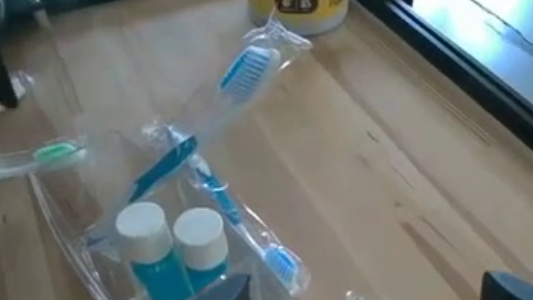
Operator: What does the white cap at x=198, y=227 measure across?
Robot: ~0.020 m
Operator: Distance of the white cap at x=198, y=227 from the lens?
Robot: ~0.226 m
Operator: Estimate the camera's range to the green-bristled toothbrush.
Robot: ~0.374 m
